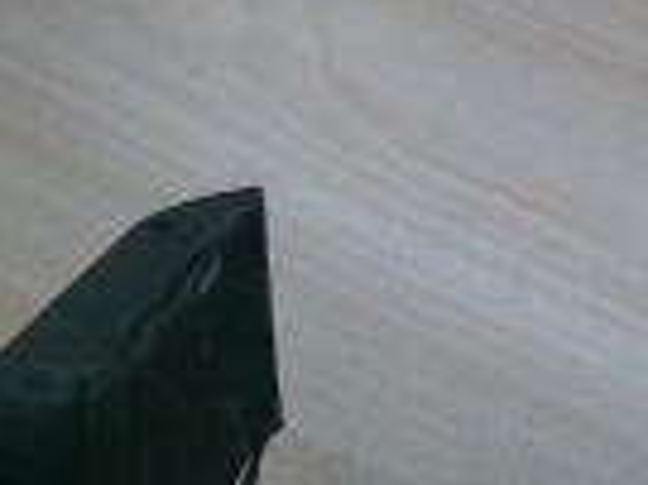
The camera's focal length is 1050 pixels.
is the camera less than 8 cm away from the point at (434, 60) no
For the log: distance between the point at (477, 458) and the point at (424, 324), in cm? Roughly 2.2 cm.
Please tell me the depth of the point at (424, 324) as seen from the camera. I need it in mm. Estimated at 156 mm.
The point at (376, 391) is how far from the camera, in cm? The camera is 15.1 cm from the point at (376, 391).
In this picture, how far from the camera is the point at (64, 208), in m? Depth: 0.173 m.
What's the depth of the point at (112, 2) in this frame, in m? It's about 0.195 m away.
